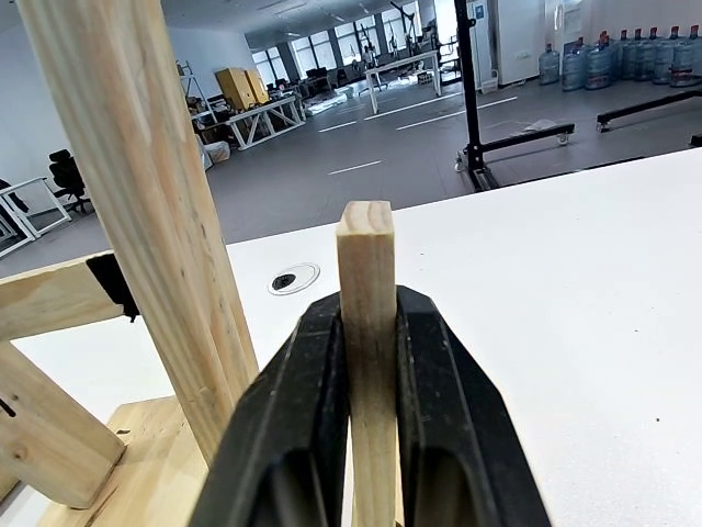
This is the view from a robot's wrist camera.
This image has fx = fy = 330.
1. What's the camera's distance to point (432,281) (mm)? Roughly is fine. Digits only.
300
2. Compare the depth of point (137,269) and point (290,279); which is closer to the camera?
point (137,269)
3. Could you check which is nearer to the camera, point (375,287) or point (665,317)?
point (375,287)
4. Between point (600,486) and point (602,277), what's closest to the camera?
point (600,486)
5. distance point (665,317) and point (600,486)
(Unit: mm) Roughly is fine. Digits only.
124
